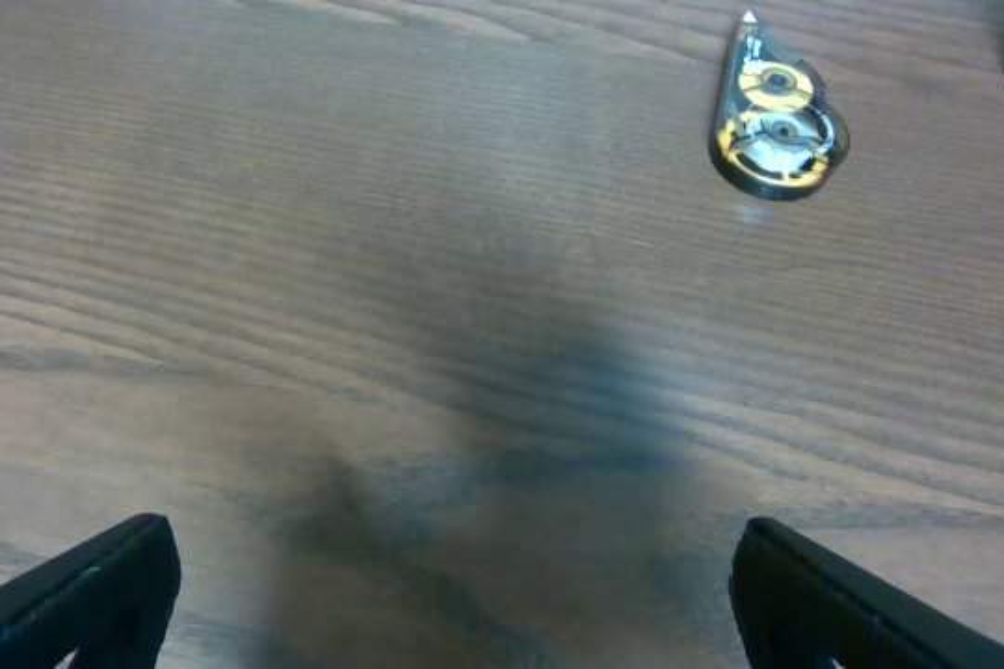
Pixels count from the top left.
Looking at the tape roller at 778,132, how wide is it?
I'd put it at 5.6 cm.
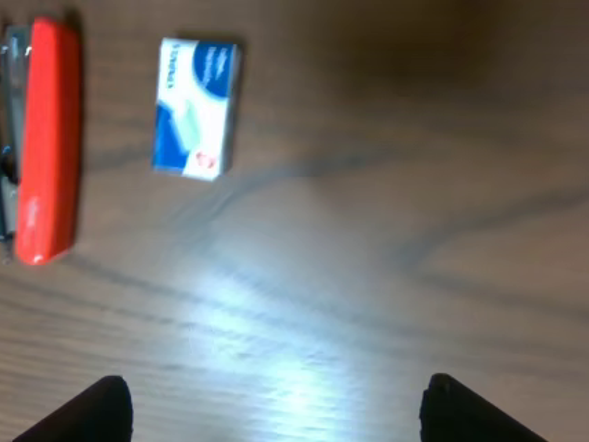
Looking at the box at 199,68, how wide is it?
I'd put it at 3.0 cm.
